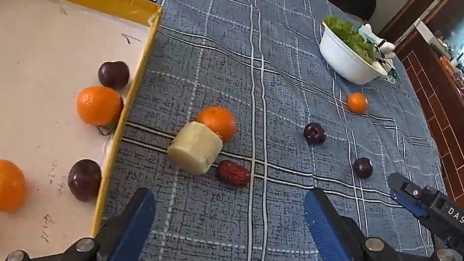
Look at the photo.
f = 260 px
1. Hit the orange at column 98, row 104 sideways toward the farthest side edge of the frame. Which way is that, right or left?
Right.
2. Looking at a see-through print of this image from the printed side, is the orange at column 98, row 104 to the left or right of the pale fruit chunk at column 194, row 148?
Left.
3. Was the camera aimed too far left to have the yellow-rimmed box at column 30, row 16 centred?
No.
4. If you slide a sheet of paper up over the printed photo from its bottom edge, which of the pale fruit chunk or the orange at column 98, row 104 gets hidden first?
The pale fruit chunk.
